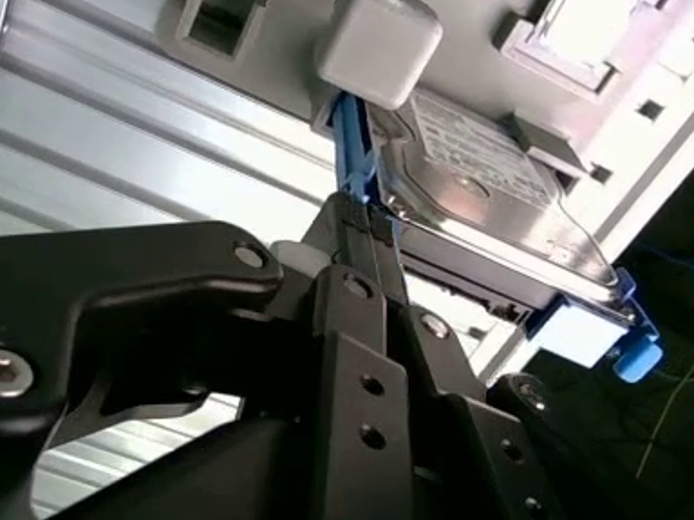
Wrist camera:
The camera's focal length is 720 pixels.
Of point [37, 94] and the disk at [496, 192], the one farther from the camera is point [37, 94].
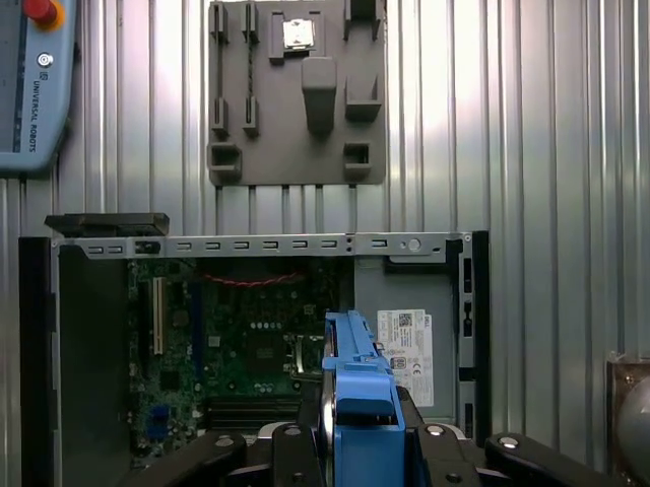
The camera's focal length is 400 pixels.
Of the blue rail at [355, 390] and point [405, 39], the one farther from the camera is point [405, 39].
